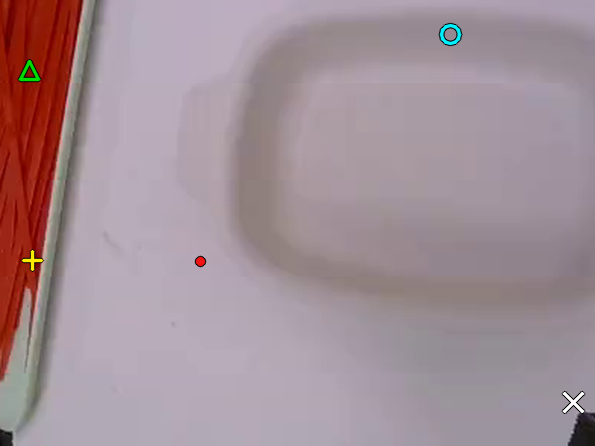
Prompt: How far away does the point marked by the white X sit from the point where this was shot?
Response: 278 millimetres

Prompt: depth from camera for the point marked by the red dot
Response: 328 millimetres

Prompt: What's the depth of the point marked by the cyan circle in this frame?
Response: 288 millimetres

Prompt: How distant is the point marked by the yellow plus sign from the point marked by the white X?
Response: 299 millimetres

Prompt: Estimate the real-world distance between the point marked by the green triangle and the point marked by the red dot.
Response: 159 millimetres

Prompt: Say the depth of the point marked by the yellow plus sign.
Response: 345 millimetres

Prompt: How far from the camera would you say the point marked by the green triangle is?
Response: 354 millimetres

